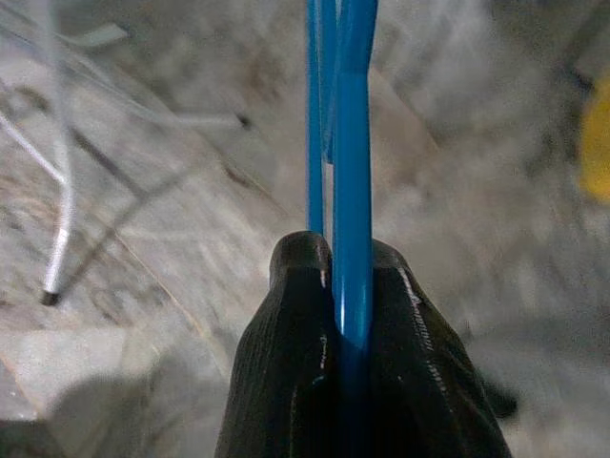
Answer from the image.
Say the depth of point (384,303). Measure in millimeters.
It's 65mm away.

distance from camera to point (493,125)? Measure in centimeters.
Point (493,125) sits about 99.2cm away.

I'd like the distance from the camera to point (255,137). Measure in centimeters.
I'd estimate 94.0cm.

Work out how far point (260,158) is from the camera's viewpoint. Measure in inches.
36.2in or so.

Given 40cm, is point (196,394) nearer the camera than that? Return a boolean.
False

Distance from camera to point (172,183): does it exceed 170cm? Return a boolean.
False

